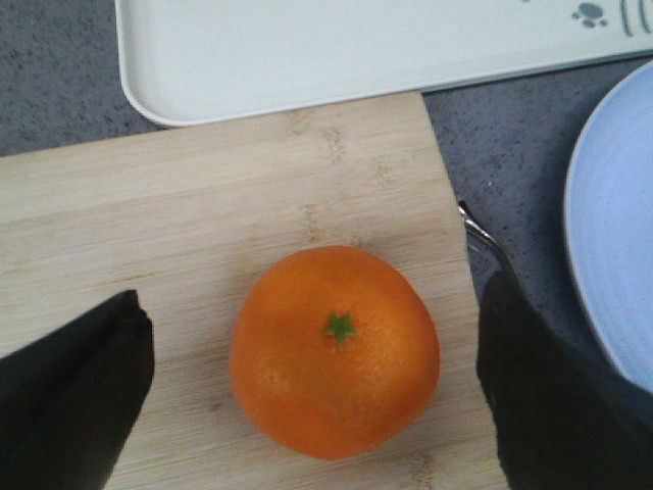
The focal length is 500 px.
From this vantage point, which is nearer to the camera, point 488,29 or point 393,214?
point 393,214

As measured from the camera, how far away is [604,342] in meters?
0.209

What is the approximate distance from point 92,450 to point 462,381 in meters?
0.164

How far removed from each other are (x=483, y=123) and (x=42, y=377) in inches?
9.71

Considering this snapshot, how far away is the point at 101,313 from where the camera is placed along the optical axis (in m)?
0.089

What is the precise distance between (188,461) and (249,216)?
104mm

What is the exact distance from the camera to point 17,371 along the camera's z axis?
7.0 centimetres

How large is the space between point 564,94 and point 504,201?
2.99 inches

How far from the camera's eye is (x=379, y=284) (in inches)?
6.71

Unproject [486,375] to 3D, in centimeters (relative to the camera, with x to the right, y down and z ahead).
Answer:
(3.3, 3.1, 10.3)

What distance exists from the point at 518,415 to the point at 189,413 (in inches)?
5.97

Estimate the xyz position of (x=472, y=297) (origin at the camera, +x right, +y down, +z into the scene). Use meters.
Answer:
(0.065, 0.033, 0.223)

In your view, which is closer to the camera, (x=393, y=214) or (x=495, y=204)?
(x=393, y=214)

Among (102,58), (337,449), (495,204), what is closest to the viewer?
(337,449)

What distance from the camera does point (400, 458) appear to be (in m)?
0.201

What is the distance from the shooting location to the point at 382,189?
9.40 inches

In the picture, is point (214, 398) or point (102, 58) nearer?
point (214, 398)

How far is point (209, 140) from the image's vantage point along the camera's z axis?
24.4 cm

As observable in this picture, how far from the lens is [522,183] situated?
0.260 metres

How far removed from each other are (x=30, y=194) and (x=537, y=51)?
10.70 inches

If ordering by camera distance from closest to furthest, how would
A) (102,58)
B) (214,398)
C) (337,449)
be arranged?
(337,449) → (214,398) → (102,58)

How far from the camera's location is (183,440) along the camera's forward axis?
201 mm

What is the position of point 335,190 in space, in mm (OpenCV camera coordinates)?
(4, -15, 238)
